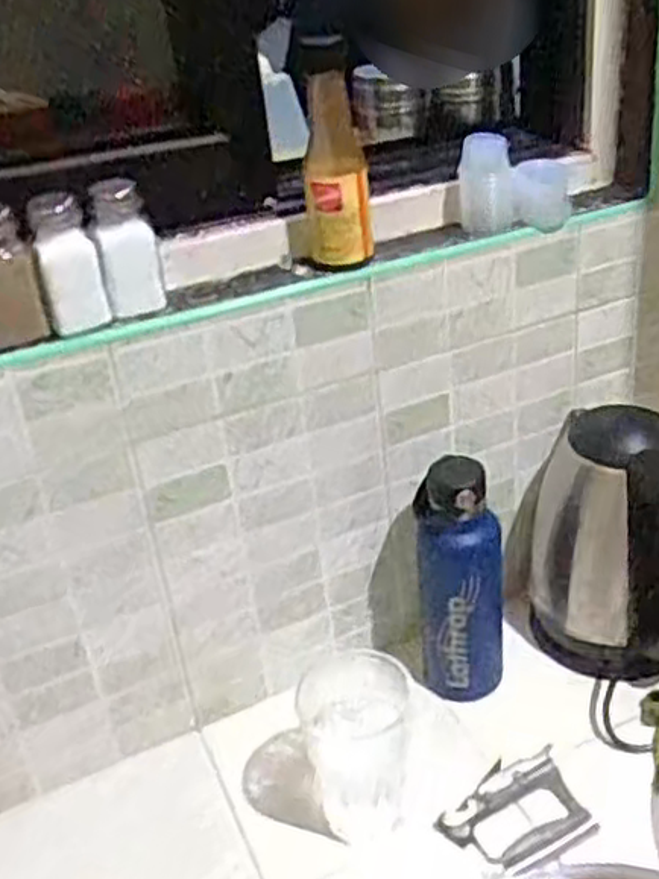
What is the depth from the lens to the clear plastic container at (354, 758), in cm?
75.2
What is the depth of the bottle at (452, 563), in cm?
81.4
